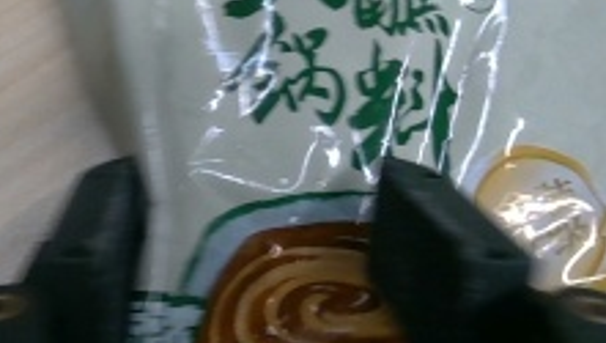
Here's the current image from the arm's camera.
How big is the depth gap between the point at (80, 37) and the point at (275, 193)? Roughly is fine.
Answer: Close to 2 centimeters.
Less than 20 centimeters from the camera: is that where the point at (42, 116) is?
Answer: yes
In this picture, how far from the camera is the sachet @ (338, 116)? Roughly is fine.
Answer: 10 centimeters or so.
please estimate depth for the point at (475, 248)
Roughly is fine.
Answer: It's roughly 7 centimeters from the lens.
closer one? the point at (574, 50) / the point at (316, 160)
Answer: That would be the point at (316, 160).
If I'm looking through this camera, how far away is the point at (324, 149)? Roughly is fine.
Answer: Around 10 centimeters.
